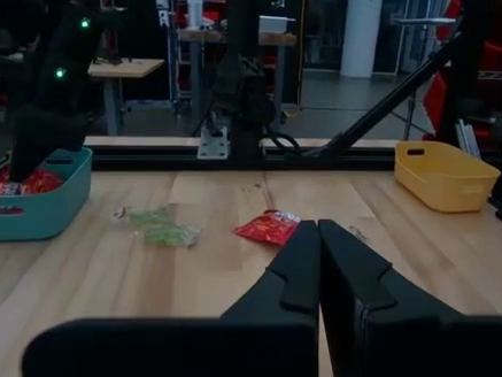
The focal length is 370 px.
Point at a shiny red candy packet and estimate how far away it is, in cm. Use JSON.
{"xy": [43, 181], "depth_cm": 42.7}
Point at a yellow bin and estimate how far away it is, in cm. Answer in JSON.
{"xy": [449, 189], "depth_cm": 50.1}
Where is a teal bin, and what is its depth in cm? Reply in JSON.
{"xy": [10, 217], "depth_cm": 38.1}
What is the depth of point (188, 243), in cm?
41.4
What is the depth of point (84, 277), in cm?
35.4
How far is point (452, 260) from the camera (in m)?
0.414
